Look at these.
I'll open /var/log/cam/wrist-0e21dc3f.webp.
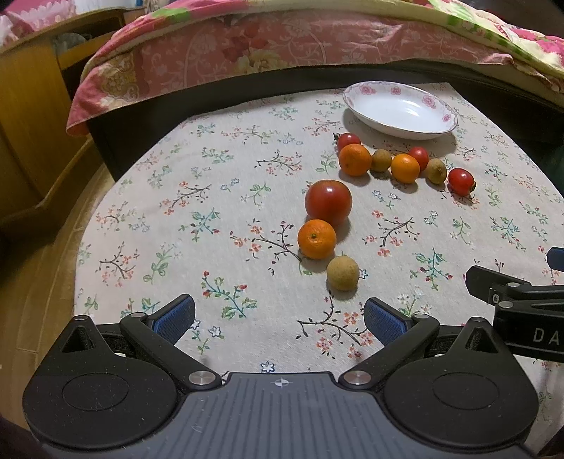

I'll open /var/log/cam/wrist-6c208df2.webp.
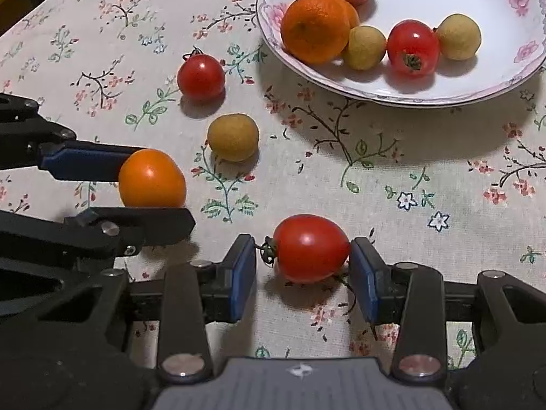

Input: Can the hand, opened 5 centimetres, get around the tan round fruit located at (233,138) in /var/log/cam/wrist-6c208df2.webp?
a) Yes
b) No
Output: a
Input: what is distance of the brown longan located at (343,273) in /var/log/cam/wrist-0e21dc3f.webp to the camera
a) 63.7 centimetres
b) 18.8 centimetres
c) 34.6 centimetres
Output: b
